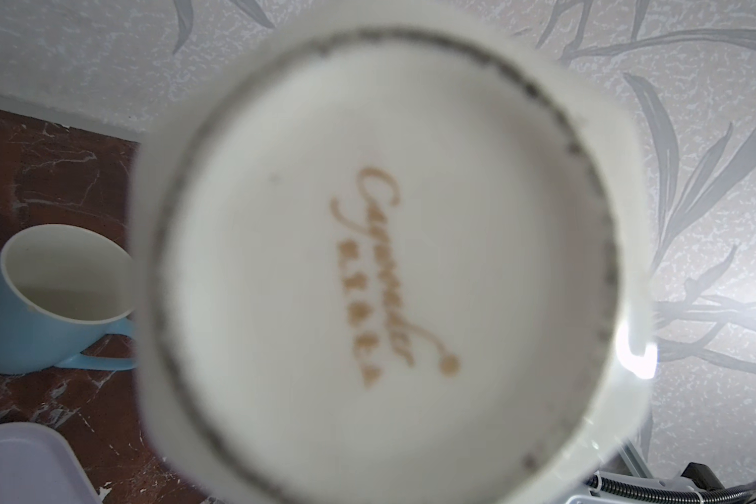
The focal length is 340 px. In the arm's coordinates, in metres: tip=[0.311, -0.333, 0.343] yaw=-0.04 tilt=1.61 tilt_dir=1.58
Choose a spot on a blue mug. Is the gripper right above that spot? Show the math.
Blue mug: pixel (20, 311)
Spot straight below the gripper: below the picture
Error right in the picture: about -0.140 m
Error up in the picture: about 0.129 m
Picture right, in the arm's axes = (cos(yaw), sin(yaw)) = (cos(-0.04), sin(-0.04)) = (0.999, -0.040)
Picture up, in the arm's axes = (-sin(yaw), cos(yaw)) = (0.040, 0.999)
Move = error right * picture right + error up * picture up = -0.140 * (0.999, -0.040) + 0.129 * (0.040, 0.999) = (-0.135, 0.134) m
Target = tip + move = (0.311, -0.333) + (-0.135, 0.134) = (0.176, -0.199) m
Length of the move = sqrt((-0.135)^2 + 0.134^2) = 0.190 m
Lined up (within 0.02 m)? 0.190 >= 0.02, so no
